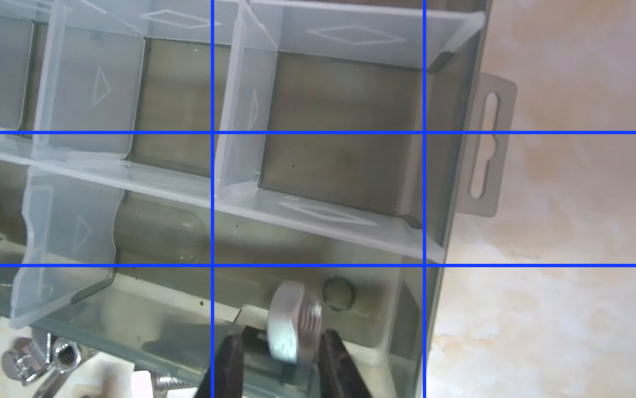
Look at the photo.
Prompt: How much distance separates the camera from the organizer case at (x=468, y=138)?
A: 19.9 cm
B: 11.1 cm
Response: B

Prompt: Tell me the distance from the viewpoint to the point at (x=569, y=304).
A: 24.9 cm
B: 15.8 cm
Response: B

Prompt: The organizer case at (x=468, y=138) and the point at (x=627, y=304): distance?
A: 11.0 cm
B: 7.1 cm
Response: A

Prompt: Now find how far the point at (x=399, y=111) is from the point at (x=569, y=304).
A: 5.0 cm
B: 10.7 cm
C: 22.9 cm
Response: B

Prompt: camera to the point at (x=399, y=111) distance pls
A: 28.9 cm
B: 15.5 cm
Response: B

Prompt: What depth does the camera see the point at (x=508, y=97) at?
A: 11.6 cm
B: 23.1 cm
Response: A

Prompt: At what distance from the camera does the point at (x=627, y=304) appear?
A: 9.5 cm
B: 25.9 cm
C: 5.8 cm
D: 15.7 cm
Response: D

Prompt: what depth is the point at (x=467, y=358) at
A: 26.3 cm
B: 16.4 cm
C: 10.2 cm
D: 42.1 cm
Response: B

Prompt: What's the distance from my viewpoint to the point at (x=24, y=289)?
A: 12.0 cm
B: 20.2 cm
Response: A

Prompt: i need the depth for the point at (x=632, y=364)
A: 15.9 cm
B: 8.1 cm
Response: A

